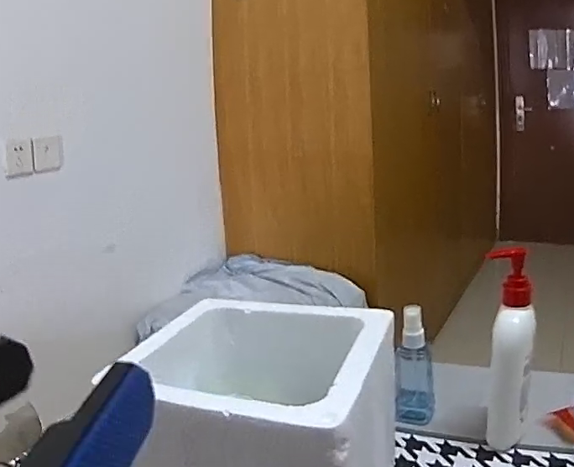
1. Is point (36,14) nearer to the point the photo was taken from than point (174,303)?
yes
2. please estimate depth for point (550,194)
11.5 feet
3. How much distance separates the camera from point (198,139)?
5.7 feet
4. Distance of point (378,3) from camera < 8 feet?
yes
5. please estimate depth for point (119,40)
4.5 feet
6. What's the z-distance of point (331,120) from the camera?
5.1 feet
